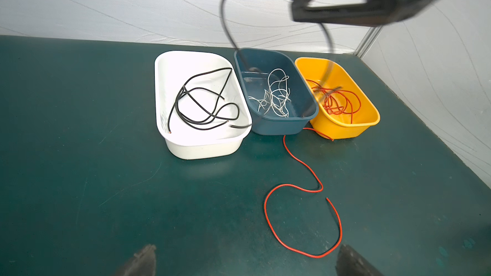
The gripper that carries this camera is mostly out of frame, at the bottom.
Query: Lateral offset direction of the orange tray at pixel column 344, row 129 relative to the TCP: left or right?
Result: right
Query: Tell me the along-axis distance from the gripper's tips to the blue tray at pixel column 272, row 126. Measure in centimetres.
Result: about 30 cm
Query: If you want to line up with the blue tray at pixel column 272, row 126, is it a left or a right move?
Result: right
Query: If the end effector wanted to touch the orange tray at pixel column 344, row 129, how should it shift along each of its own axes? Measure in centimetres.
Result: right by 23 cm, then down by 6 cm, then forward by 33 cm
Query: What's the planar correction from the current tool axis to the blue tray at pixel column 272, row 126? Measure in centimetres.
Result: right by 6 cm, then down by 4 cm
